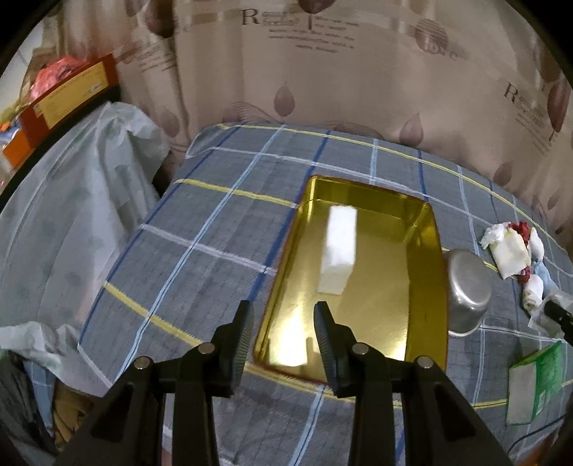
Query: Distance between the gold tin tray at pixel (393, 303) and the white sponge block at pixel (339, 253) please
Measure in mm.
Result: 104mm
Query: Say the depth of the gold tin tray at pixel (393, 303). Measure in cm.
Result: 22.2cm
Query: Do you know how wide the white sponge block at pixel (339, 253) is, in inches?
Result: 1.1in
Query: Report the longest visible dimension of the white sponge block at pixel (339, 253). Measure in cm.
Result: 9.2cm
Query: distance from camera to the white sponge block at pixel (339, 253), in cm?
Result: 18.5cm
